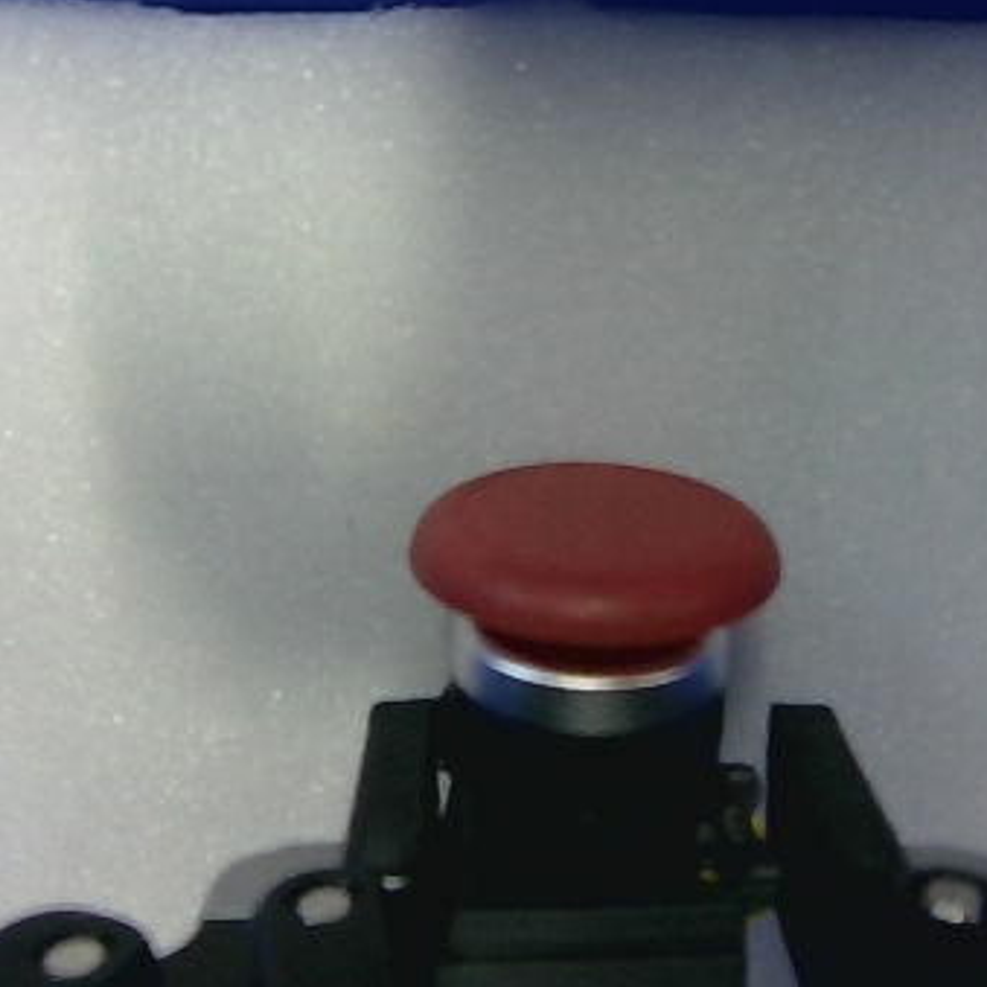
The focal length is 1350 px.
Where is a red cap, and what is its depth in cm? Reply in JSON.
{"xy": [589, 566], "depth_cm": 13.0}
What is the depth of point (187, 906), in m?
0.175
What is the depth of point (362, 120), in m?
0.157
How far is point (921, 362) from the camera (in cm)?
16.3
